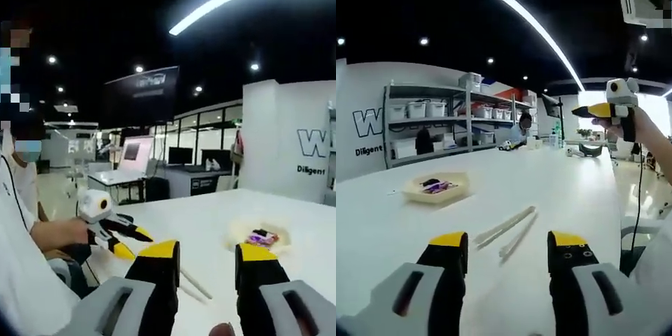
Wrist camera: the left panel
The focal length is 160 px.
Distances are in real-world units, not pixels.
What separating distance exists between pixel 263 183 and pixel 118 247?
285.4 cm

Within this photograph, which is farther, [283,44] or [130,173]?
[283,44]

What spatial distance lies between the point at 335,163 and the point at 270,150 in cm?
124.5

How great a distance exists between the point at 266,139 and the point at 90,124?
5.13 metres

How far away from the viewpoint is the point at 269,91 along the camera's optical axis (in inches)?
91.69

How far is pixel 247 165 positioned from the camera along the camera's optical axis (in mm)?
2767

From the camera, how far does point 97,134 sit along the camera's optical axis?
15.852ft

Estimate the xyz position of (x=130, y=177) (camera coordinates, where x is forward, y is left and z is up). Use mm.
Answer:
(868, 210, -52)

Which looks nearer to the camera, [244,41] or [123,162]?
[123,162]

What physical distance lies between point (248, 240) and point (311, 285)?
256mm

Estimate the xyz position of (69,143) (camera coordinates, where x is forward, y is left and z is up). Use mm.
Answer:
(4463, 3259, 794)

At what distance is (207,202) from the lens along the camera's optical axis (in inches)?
35.55

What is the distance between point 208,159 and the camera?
113.14 inches

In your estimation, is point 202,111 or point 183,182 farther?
point 202,111

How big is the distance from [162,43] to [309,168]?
3.35 m

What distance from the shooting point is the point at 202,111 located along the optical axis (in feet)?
16.18

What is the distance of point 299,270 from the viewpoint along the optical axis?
0.754 feet

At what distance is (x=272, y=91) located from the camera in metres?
2.26

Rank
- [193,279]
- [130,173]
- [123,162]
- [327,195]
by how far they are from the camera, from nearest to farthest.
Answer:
1. [193,279]
2. [130,173]
3. [123,162]
4. [327,195]

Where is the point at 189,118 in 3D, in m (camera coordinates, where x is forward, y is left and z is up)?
(5.440, -0.701, 1.737)

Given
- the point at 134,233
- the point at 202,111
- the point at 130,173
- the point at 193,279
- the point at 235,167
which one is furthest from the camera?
the point at 202,111

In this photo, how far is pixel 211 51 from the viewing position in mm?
2251

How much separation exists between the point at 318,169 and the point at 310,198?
542 millimetres
